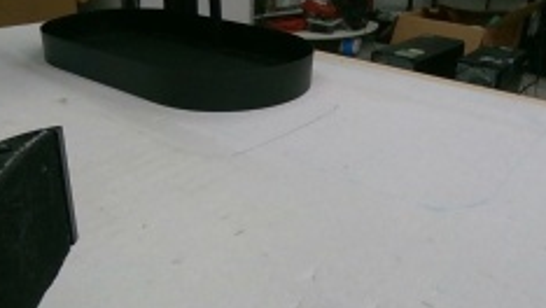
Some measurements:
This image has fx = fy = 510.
Give a pixel on the tray, and its distance along the optical axis in cm. -> (232, 75), 36 cm
